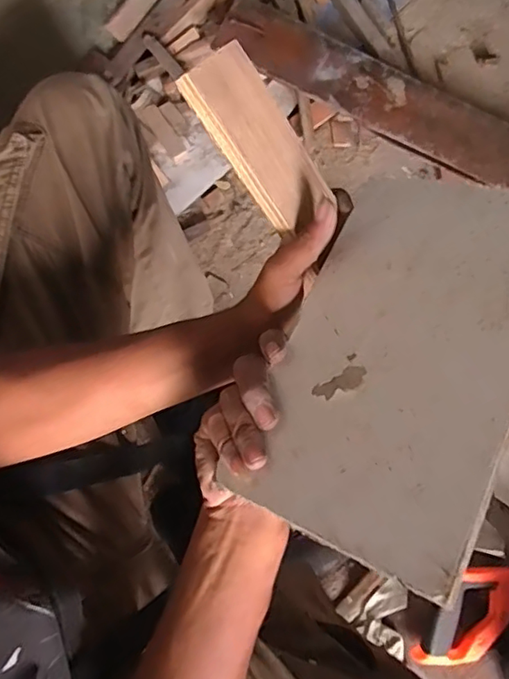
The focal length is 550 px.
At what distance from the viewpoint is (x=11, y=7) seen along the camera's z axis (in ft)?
2.491

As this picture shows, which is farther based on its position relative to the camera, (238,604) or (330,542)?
(238,604)

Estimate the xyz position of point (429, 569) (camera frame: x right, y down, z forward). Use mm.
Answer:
(85, 108, 264)

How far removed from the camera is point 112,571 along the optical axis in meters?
0.440

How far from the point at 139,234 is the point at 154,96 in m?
0.429

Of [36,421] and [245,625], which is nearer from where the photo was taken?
[245,625]

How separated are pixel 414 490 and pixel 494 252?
15.0 cm

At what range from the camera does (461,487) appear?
273mm

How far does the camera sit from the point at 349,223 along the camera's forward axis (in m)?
0.394

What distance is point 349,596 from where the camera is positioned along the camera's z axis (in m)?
0.731

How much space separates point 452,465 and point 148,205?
0.409 metres

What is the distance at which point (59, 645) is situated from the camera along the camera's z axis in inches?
14.13

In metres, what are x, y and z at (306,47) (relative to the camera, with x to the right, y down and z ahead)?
(0.086, -0.466, 0.832)

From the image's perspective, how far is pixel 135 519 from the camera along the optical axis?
0.472m

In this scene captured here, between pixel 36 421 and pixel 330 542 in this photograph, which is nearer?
pixel 330 542

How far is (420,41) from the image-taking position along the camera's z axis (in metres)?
0.914

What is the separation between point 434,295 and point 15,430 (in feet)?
0.968

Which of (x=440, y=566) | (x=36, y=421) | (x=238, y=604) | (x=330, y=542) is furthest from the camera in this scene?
(x=36, y=421)

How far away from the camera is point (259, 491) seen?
321 millimetres

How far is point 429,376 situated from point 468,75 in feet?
2.648

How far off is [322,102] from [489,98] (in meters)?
0.316

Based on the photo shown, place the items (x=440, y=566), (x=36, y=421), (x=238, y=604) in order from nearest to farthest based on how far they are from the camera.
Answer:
1. (x=440, y=566)
2. (x=238, y=604)
3. (x=36, y=421)

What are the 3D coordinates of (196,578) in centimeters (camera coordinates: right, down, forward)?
(-3.5, 14.9, 35.9)
